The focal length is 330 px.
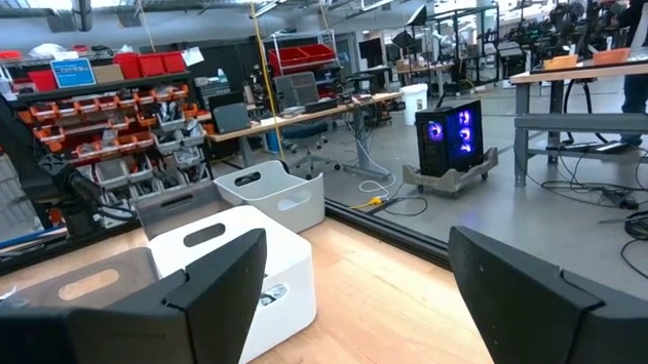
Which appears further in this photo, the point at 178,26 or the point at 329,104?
the point at 178,26

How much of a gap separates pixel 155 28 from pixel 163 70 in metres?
2.624

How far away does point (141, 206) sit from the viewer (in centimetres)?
57.5

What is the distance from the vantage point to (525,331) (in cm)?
7.1

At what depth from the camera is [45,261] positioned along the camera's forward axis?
2.045ft

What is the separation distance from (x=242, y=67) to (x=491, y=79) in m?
3.286

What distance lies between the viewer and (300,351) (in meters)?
0.314

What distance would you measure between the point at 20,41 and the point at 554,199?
526.4 centimetres

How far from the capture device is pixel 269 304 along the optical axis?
0.308 meters

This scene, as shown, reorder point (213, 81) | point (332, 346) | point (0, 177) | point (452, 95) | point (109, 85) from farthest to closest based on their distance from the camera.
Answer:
point (452, 95) > point (213, 81) > point (0, 177) > point (109, 85) > point (332, 346)

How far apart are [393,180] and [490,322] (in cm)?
287.7

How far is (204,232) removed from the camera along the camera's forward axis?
44.1cm

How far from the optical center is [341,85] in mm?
3310

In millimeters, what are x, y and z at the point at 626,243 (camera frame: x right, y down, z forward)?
(1486, 303, 1606)

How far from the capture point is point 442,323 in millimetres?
324

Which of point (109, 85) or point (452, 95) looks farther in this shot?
point (452, 95)

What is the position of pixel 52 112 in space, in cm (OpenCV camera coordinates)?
(-140.5, -36.2, 169.9)

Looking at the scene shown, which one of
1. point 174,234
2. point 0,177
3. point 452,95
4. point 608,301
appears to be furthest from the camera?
point 452,95

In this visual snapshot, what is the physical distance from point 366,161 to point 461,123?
0.917 m

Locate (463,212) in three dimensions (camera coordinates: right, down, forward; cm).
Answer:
(92.1, 20.3, 217.8)

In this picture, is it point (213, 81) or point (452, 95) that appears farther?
point (452, 95)

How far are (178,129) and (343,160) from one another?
1766 millimetres

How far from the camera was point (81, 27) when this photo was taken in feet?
12.608
